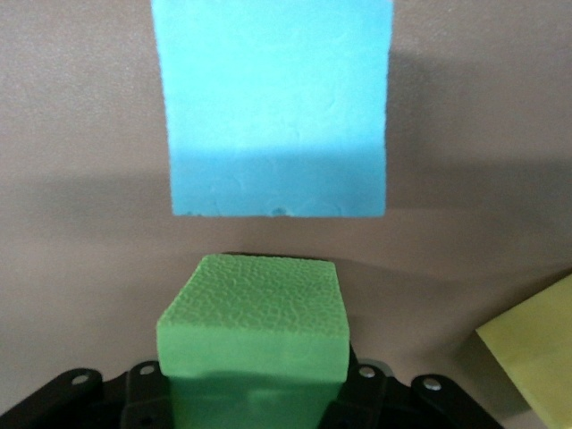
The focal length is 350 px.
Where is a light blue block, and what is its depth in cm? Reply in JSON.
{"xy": [277, 107], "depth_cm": 8.8}
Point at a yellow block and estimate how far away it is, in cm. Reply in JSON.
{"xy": [536, 349], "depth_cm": 13.6}
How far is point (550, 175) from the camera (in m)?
0.14
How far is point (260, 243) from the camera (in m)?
0.16
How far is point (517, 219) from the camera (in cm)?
15.1
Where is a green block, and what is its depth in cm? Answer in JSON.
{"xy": [252, 331], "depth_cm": 10.2}
